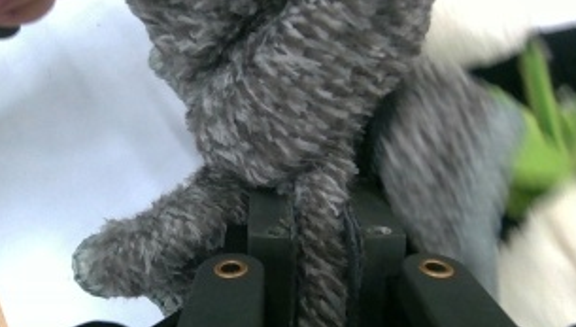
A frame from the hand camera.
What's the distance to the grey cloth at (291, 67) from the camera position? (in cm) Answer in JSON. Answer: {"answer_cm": 8.2}
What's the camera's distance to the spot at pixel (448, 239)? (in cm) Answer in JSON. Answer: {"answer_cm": 8.7}
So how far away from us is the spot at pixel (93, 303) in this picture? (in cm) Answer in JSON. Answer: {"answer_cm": 22.9}
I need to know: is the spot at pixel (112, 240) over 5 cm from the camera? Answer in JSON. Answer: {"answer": true}
